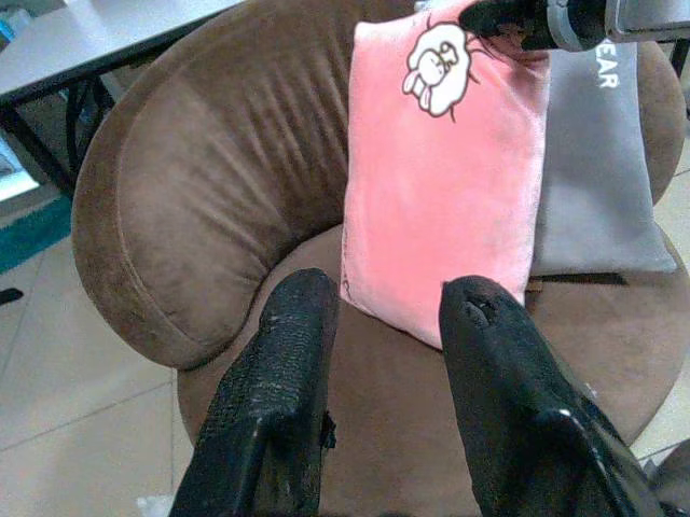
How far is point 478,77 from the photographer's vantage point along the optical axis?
1.443ft

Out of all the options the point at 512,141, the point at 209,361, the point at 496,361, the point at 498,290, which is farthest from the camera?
the point at 209,361

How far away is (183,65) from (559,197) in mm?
596

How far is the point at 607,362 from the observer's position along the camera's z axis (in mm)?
538

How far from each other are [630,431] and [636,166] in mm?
307

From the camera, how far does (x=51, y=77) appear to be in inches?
30.76

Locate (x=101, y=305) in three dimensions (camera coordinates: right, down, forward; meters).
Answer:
(-0.343, 0.065, 0.593)

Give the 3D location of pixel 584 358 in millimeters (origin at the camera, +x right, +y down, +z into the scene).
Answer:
(287, 125, 544)

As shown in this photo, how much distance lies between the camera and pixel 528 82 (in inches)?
16.82

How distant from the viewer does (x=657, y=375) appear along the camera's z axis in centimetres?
53.2

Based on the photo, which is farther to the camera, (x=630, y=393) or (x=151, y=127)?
(x=151, y=127)

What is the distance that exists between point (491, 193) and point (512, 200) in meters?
0.024

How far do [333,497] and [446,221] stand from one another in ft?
1.180

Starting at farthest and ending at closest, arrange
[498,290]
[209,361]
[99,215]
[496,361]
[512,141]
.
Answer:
[209,361], [99,215], [512,141], [498,290], [496,361]

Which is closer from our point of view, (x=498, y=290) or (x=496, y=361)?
(x=496, y=361)

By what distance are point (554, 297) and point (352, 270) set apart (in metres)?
0.279

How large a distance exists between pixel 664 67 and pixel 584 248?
0.276m

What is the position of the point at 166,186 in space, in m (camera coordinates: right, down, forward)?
(-0.273, -0.103, 0.640)

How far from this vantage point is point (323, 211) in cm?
82.4

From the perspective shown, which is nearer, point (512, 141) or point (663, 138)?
point (512, 141)

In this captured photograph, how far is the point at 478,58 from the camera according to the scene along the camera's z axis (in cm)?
43.6

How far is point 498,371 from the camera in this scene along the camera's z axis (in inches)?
2.65

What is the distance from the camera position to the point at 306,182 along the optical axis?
781mm
